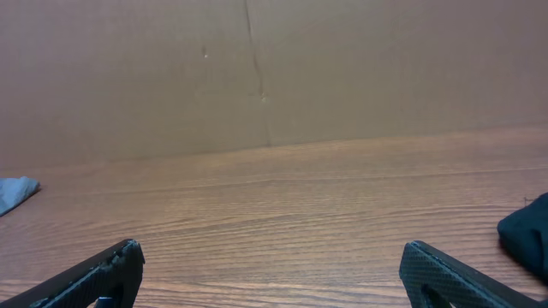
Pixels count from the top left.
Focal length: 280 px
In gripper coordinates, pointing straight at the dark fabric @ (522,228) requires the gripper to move down.
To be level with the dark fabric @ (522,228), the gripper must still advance 0.155 meters.
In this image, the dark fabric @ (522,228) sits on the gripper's right.
